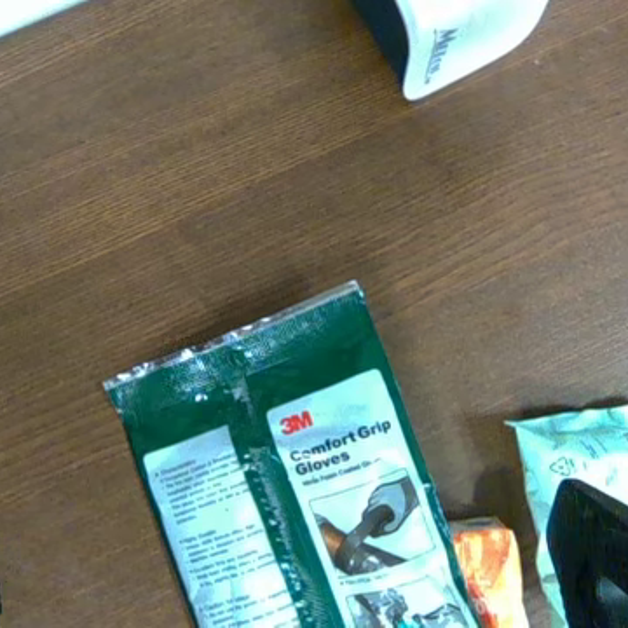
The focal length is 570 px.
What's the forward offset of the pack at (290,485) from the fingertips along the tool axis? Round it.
About 14 centimeters, forward only.
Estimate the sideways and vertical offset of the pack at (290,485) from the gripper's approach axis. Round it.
It's 1 centimeter right and 12 centimeters down.
